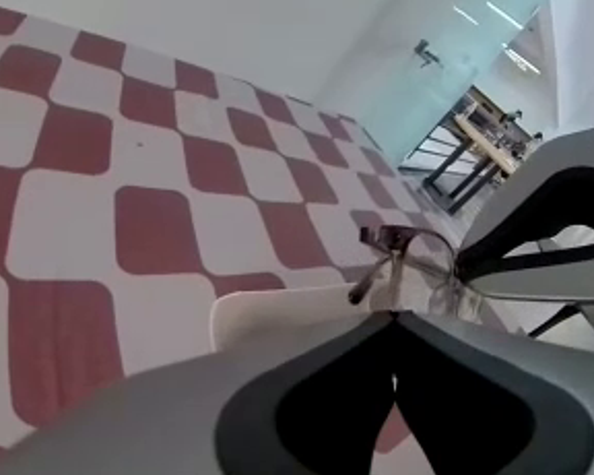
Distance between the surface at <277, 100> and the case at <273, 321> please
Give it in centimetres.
42.0 centimetres
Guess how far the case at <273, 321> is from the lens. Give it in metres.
0.235 metres
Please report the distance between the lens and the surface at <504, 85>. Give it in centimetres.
226.9 centimetres
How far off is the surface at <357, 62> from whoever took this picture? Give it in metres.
1.250 metres
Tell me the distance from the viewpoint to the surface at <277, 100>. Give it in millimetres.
529 millimetres
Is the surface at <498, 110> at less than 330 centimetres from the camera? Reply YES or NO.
YES
